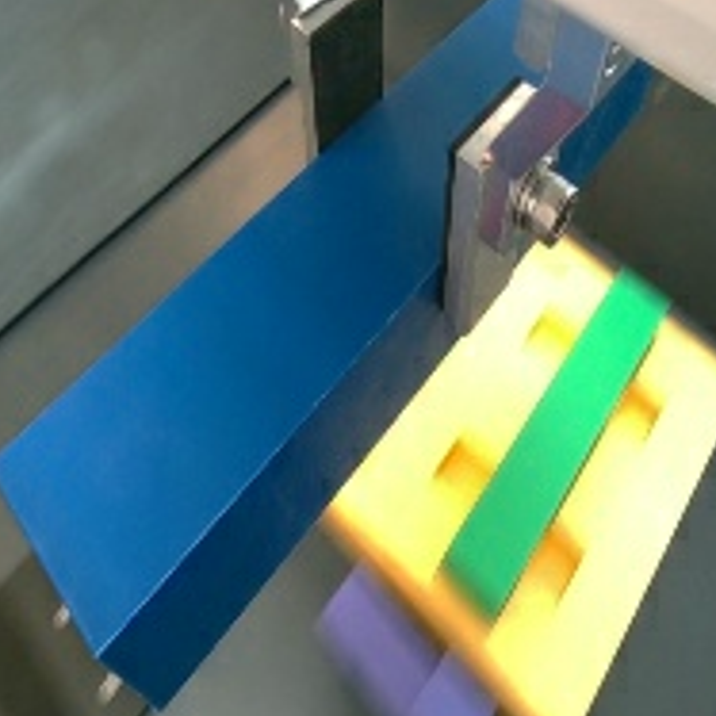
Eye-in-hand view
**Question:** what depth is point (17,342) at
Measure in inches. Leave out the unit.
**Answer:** 19.3

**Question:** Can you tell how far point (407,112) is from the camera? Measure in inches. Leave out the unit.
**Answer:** 6.4

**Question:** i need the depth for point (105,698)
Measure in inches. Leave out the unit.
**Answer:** 14.5

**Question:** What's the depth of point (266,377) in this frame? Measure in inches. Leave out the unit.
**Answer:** 5.0

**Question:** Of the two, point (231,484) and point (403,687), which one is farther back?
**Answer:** point (403,687)

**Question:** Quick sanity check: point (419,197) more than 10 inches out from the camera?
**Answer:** No

